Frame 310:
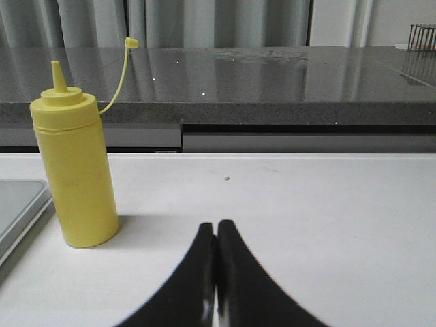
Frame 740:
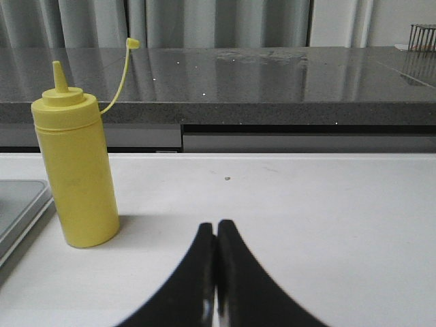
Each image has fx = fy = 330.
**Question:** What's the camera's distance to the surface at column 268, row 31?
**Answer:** about 111.1 cm

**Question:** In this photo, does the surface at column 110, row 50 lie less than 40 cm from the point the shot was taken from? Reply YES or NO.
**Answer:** NO

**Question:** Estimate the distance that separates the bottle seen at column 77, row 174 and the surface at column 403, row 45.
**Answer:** about 108.1 cm

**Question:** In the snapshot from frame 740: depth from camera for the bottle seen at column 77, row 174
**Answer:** about 33.5 cm

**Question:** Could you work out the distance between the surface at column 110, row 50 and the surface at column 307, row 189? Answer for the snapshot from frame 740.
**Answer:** about 81.2 cm

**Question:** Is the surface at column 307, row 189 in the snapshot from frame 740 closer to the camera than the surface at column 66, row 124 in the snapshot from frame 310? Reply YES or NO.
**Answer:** NO

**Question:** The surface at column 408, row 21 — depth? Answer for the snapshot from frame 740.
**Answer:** about 106.7 cm

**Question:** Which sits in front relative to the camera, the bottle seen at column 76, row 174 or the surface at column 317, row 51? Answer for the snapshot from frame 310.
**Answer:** the bottle seen at column 76, row 174

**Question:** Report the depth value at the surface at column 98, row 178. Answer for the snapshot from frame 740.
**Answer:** about 35.1 cm

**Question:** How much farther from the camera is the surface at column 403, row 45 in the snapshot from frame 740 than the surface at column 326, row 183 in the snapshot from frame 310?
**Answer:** 55.1 cm

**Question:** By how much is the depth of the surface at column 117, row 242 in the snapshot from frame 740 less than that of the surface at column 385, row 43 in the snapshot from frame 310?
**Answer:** 71.0 cm

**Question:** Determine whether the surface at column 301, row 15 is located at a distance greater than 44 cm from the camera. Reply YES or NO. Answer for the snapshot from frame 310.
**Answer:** YES

